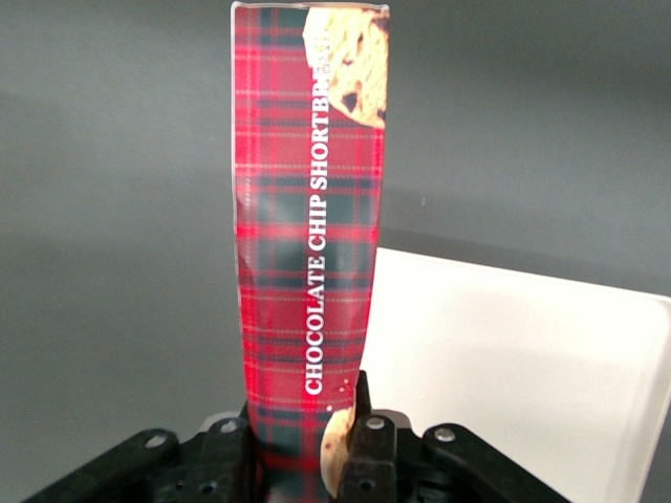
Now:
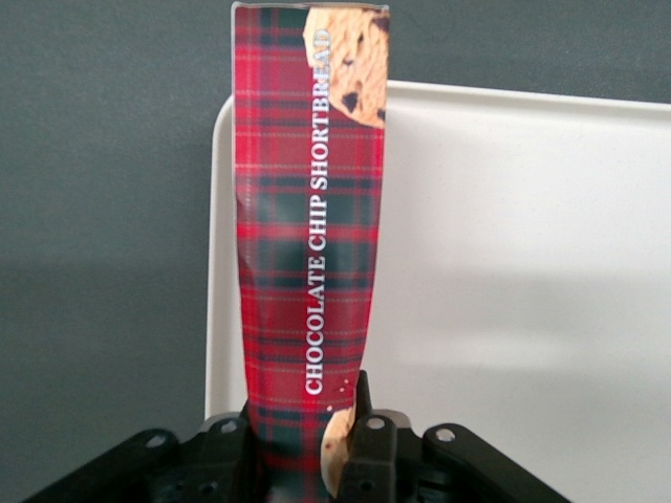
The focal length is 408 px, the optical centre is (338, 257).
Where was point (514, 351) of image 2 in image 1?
[444, 391]
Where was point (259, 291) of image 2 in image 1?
moved
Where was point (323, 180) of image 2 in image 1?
moved
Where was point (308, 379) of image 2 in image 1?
moved
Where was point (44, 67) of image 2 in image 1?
[220, 234]
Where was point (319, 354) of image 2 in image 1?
moved
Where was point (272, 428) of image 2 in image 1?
moved
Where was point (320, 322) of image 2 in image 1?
moved
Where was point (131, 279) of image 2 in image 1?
hidden
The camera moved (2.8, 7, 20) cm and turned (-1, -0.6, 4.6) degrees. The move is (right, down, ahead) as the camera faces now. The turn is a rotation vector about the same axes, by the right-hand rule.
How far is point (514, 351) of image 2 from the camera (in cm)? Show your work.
Same point in image 1: (444, 391)
Lens distortion: small
Corrected for the turn = (444, 391) rotated by (1, 0.6, -4.6) degrees = (458, 374)
Disparity in x = 458 − 514 = -56 px
Pixels from centre = 458 − 338 = 120 px
Depth = (focal length × move right − pixels from centre × move ahead) / disparity = (408 × 2.8 − 120 × 20) / (-56) = (1142.4 − 2400) / (-56) = -1257.6 / (-56) = 22.5 cm
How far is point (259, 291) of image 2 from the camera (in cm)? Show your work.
Same point in image 1: it moved, so can't triangulate
Depth by eye ≈ 10.4 cm
